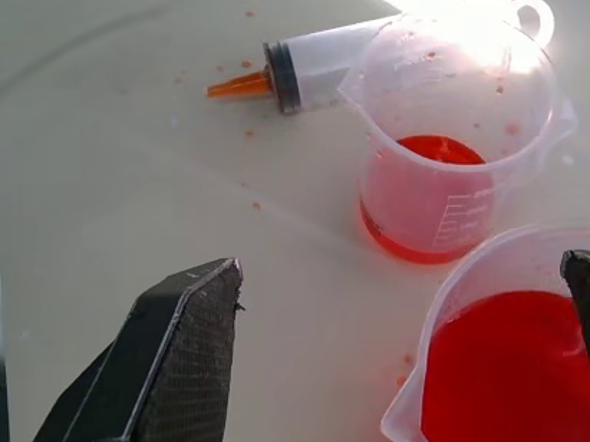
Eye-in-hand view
Estimate the extra distance from the camera to pixel (481, 182) compared with pixel (168, 382). Give it in inches.
5.2 inches
Estimate the extra distance from the camera to pixel (361, 230) compared with pixel (406, 205). Give it in inches.
1.7 inches
Estimate the extra distance from the camera to pixel (389, 356) compared with pixel (165, 326). Give it in inches.
6.8 inches
How far back from the lens is pixel (12, 289)? Give it in inches.
10.5 inches
